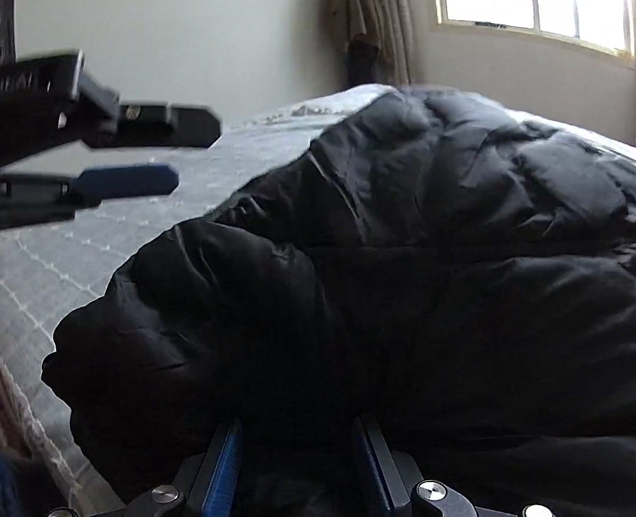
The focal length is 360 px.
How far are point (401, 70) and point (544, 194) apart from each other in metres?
2.453

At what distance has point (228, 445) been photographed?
87 mm

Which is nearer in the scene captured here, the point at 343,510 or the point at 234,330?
the point at 343,510

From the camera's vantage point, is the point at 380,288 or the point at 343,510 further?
the point at 380,288

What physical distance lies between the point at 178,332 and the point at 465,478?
0.100m

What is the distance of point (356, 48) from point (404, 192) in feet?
8.114

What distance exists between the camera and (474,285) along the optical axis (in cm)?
10.7

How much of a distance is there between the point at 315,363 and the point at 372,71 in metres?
2.531

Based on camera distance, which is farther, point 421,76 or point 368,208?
point 421,76

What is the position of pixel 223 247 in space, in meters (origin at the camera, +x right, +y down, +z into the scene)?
(-0.030, -0.004, 0.116)

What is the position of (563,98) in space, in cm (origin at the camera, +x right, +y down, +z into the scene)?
(155.1, -111.2, 180.4)

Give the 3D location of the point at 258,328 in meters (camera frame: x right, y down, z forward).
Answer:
(-0.018, 0.021, 0.111)

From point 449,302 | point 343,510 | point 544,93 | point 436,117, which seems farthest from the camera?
point 544,93

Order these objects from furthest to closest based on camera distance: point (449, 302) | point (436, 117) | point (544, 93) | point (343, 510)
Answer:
point (544, 93) → point (436, 117) → point (449, 302) → point (343, 510)

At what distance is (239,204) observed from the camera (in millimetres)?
140

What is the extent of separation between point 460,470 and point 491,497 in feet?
0.045

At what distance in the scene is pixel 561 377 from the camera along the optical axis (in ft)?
0.290

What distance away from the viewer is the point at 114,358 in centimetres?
9.8

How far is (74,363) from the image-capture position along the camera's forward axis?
0.102 m

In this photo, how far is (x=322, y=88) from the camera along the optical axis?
81.62 inches

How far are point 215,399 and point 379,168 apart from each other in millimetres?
100

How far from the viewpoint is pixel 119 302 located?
0.108 meters

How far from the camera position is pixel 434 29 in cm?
197.1
